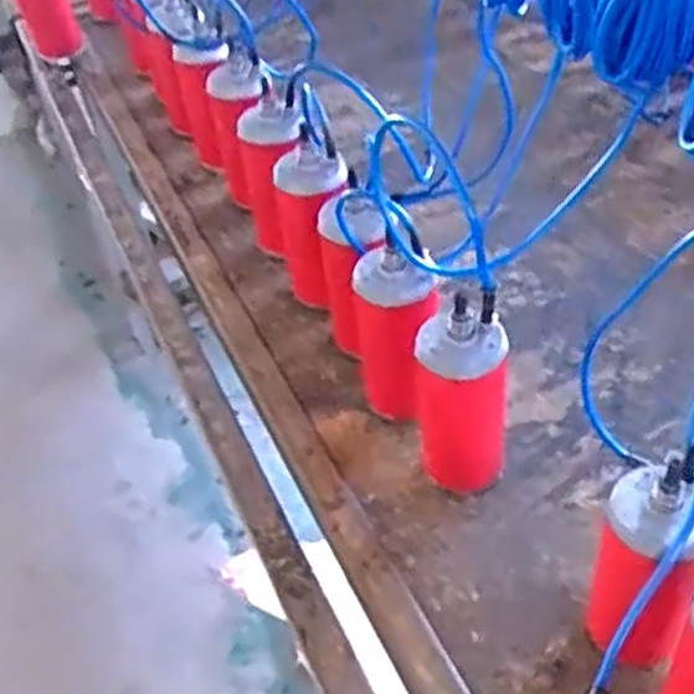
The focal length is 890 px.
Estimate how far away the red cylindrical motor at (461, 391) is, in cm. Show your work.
Endpoints: (461, 289), (461, 494)
Actual span ≈ 18.1 cm
Span in pixels = 494 - 289 = 205 px
Distance = focal length · actual span / span in pixels = 890 · 18.1 / 205 = 78.6 cm
